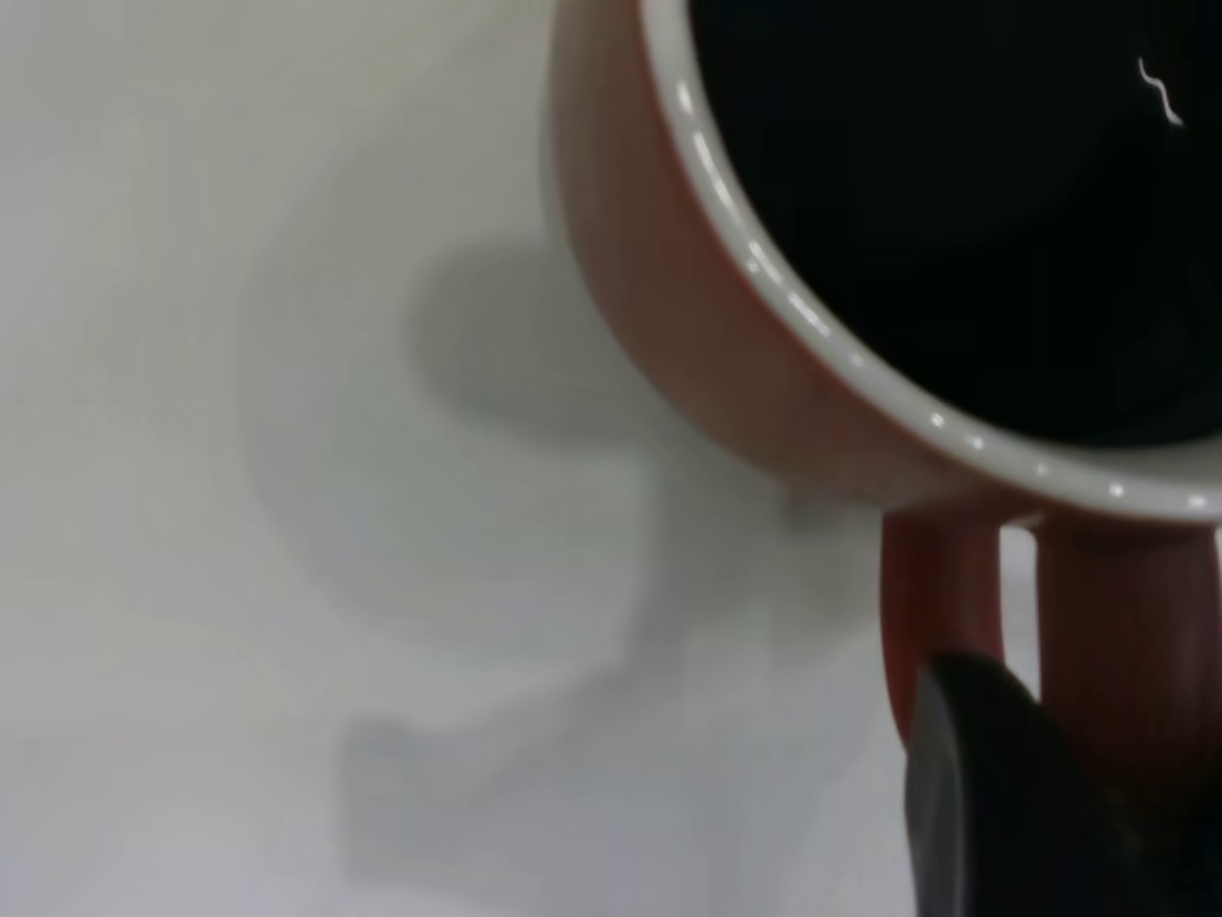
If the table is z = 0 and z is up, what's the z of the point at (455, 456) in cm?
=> 0.0 centimeters
